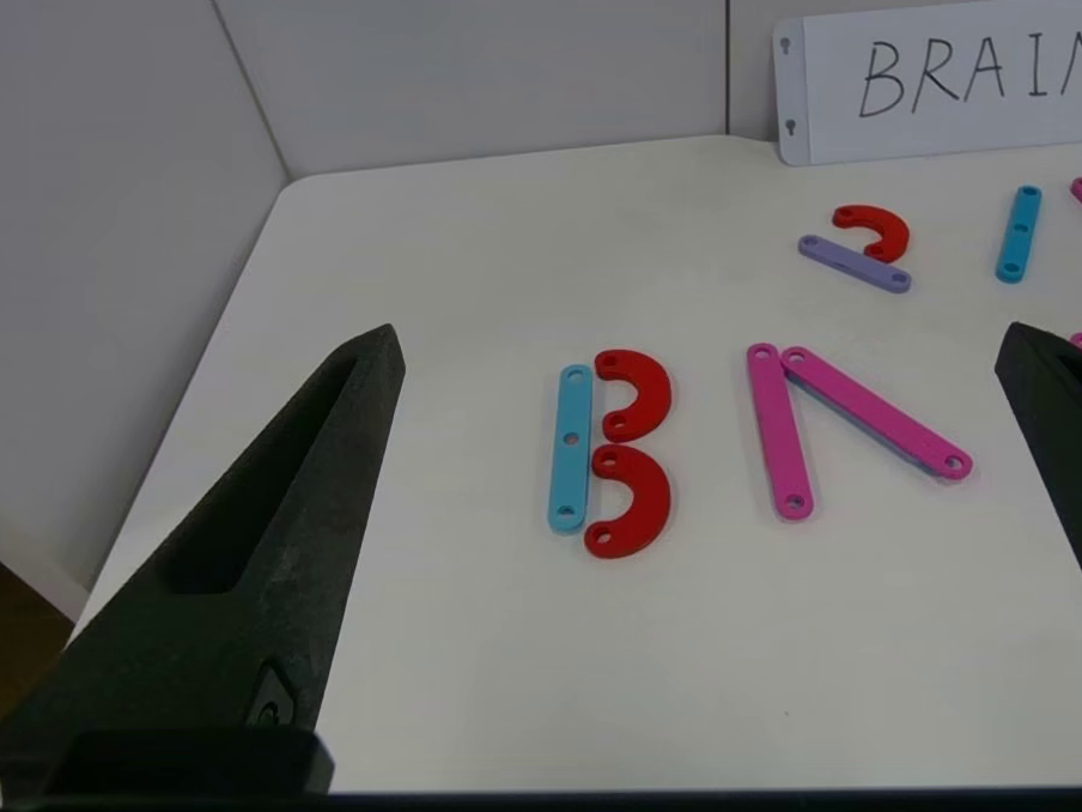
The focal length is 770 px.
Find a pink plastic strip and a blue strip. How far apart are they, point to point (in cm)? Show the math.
Pink plastic strip: at (917, 442), depth ≈ 41.5 cm
Blue strip: at (571, 442), depth ≈ 44.0 cm
Difference across the image ≈ 18.8 cm
Depth difference = 44.0 - 41.5 = 2.5 cm
Total distance = sqrt(difference across the image^2 + depth difference^2) = sqrt(18.8^2 + 2.5^2) = 19.0 cm
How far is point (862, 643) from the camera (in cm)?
35.5
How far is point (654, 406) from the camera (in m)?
0.452
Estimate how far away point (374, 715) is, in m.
0.350
